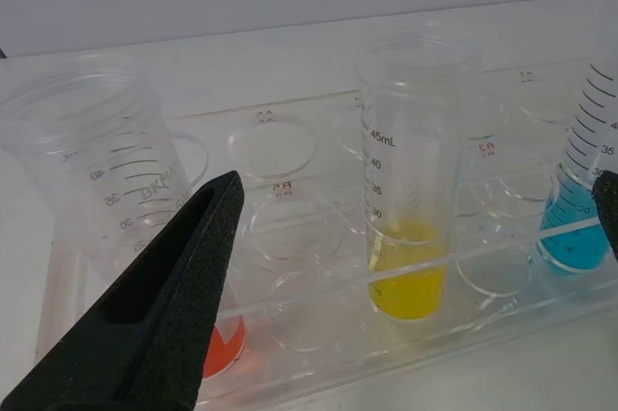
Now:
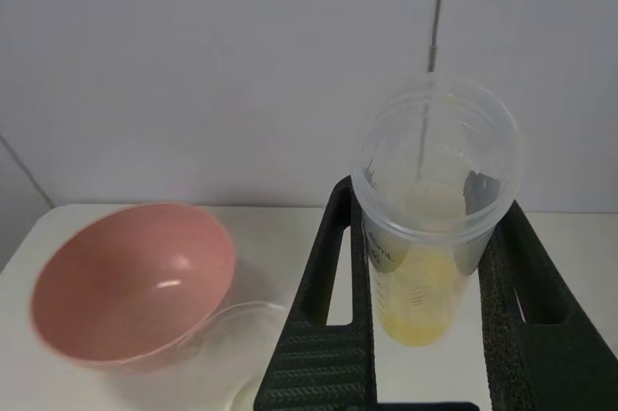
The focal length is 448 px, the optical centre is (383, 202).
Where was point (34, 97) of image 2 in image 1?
out of view
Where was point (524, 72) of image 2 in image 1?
out of view
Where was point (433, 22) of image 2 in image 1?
out of view
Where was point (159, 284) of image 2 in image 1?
out of view
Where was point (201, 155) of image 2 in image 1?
out of view
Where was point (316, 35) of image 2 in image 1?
out of view
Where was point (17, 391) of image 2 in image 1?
out of view
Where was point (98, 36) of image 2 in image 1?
out of view
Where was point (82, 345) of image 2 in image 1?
out of view
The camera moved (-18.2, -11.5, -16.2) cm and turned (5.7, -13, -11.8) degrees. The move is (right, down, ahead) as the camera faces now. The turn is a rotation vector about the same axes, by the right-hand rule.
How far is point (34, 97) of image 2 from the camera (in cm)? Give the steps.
In image 1: out of view, so can't triangulate
Depth by eye ≈ 38.5 cm
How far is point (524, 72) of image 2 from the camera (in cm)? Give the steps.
In image 1: out of view, so can't triangulate
Depth by eye ≈ 37.3 cm
